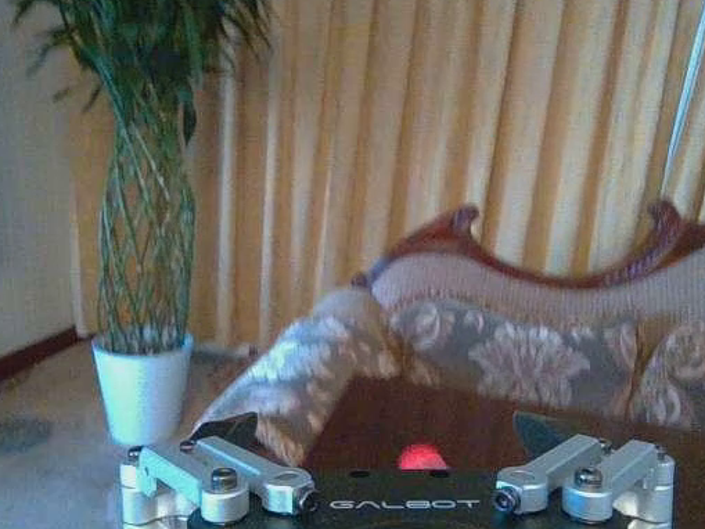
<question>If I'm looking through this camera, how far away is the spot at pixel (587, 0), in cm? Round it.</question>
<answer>196</answer>
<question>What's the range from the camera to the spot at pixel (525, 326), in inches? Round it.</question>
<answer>58</answer>
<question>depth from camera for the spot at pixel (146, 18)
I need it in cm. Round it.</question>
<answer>155</answer>
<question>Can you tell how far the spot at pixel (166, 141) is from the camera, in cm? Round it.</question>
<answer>174</answer>
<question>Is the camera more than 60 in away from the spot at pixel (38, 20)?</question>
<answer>Yes</answer>
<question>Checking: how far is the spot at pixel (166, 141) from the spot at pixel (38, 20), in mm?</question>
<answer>983</answer>
